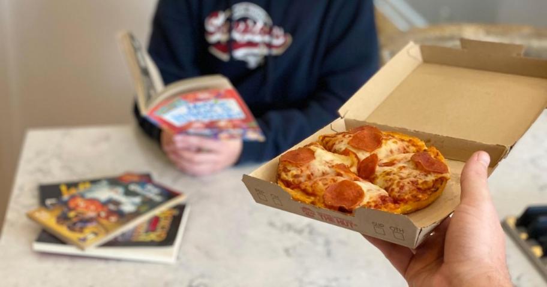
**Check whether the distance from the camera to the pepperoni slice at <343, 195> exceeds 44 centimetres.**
Yes

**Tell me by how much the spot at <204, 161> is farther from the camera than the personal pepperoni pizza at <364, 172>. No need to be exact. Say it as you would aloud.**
Forty centimetres

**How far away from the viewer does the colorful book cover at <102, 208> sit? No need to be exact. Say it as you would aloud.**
One hundred twenty centimetres

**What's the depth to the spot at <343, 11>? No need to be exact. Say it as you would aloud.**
One hundred forty-six centimetres

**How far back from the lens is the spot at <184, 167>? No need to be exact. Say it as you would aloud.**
One hundred thirty-two centimetres

